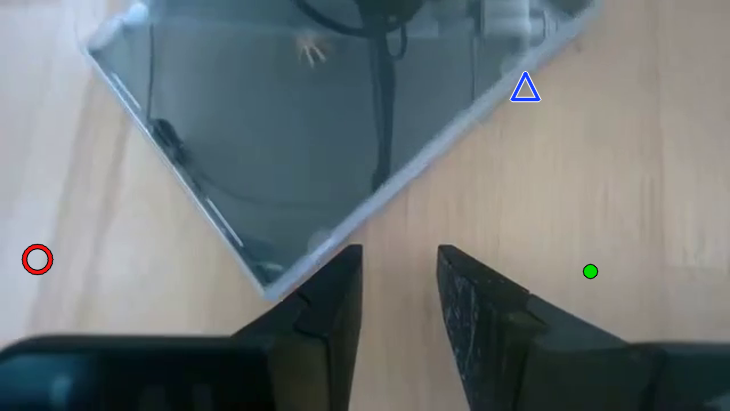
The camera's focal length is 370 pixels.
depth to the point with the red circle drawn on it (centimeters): 14.4
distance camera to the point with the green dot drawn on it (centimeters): 11.2
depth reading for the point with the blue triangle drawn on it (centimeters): 12.4
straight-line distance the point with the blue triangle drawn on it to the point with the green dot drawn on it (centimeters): 6.3
